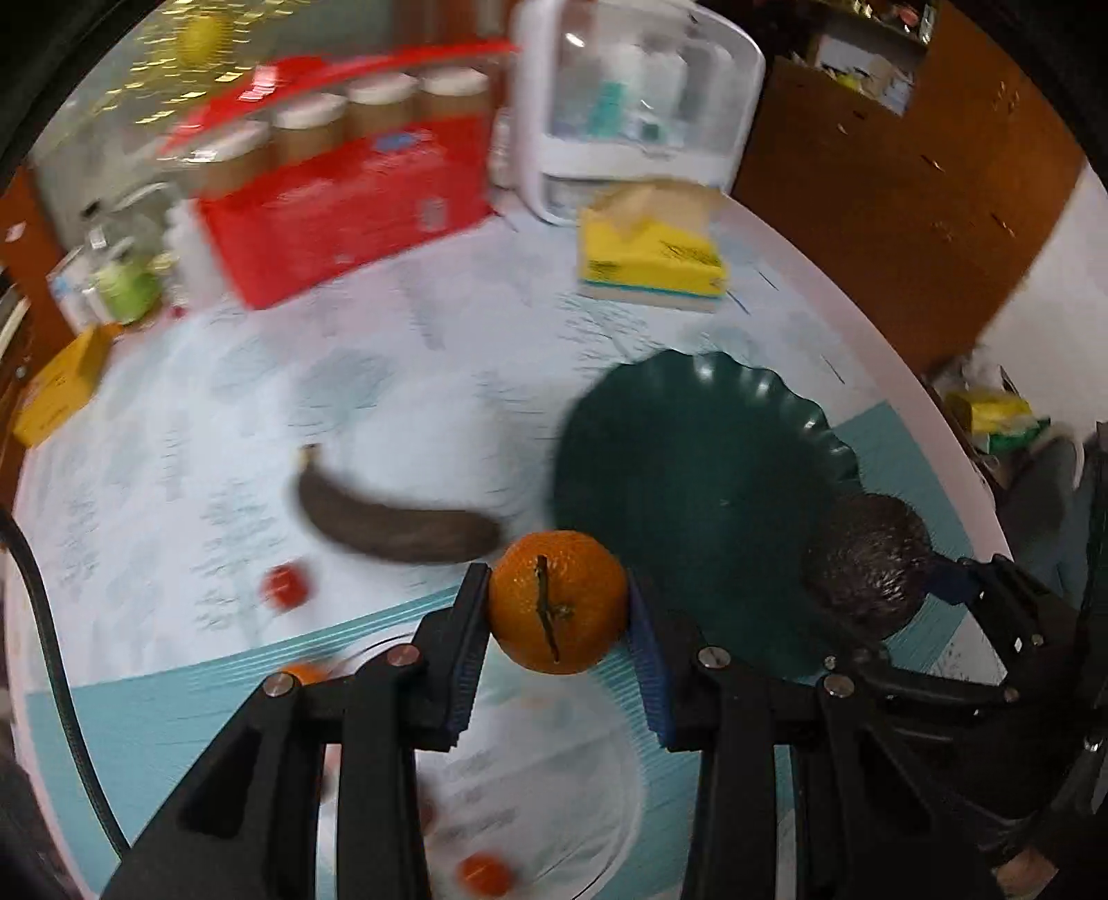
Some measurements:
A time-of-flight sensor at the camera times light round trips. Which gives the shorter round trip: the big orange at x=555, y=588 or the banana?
The big orange.
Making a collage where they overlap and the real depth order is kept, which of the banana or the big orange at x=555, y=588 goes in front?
The big orange.
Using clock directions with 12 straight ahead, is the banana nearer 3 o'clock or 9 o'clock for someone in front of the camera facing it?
3 o'clock.
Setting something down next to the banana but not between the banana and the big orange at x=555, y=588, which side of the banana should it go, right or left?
Left.
